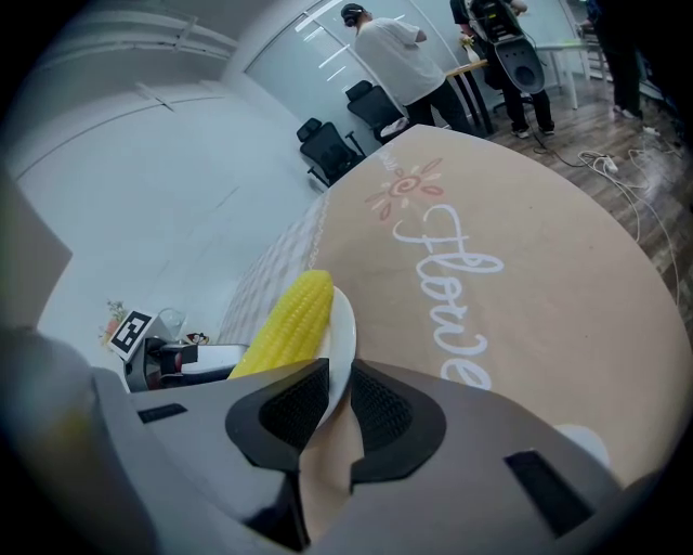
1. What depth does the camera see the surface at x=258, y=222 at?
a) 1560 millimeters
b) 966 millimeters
b) 966 millimeters
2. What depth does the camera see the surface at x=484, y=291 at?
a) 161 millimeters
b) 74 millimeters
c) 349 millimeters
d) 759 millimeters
b) 74 millimeters
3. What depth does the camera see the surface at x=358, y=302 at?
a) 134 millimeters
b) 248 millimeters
a) 134 millimeters
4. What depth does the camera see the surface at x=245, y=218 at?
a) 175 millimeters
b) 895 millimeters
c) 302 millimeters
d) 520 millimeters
b) 895 millimeters
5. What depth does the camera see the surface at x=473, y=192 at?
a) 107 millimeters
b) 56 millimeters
a) 107 millimeters
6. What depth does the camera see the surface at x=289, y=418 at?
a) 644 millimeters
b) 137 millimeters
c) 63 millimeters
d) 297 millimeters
c) 63 millimeters
